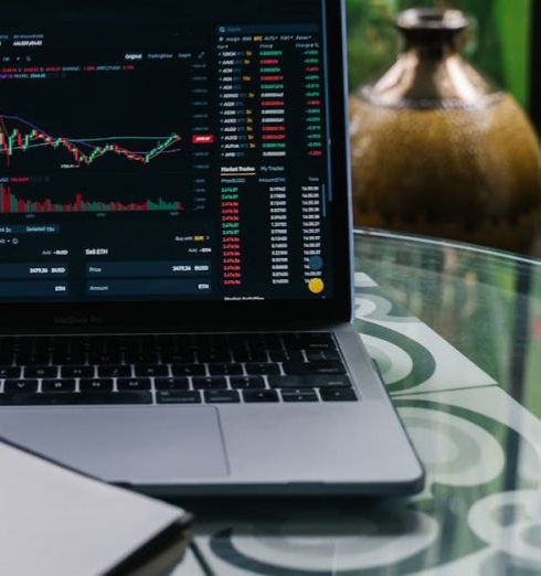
What is the depth value of the laptop key at column 309, row 382? [millimeters] Answer: 949
What's the distance from my viewpoint to the glossy vase neck? [millimeters] Answer: 1783
Can you tell if the surface at column 538, row 311 is closer to the camera than the surface at column 195, row 353? True or false? Answer: false
What is the distance between the camera and the surface at column 88, row 6? [millimeters] Answer: 1032
Estimate depth: the surface at column 266, row 156. [millimeters] Answer: 1029
